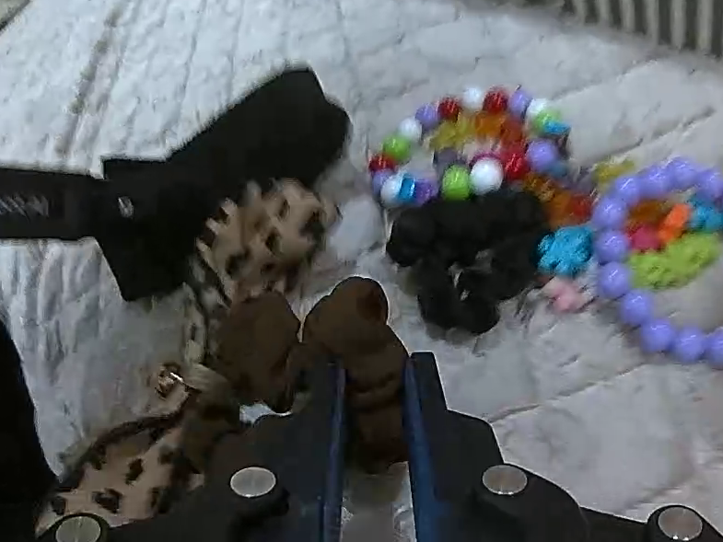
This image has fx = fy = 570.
**Is the black scrunchie too wide for the fingers, given they open to 1.9 centimetres?**
Yes

**Which way should someone move the black scrunchie so it appears centred left-to-right in the photo, with the camera unchanged?**
left

